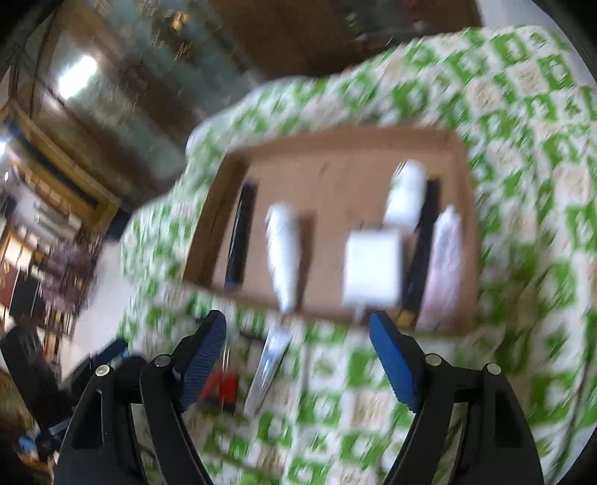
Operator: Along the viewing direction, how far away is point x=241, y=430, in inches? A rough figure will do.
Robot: 7 in.
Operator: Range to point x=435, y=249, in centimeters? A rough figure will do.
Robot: Estimated at 17 cm.
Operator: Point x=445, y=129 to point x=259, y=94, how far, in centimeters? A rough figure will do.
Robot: roughly 23 cm
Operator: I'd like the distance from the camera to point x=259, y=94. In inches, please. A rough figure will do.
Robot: Around 10 in.
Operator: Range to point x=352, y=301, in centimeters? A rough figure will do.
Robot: The camera is 18 cm from point x=352, y=301.
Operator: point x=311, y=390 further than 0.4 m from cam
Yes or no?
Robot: No.
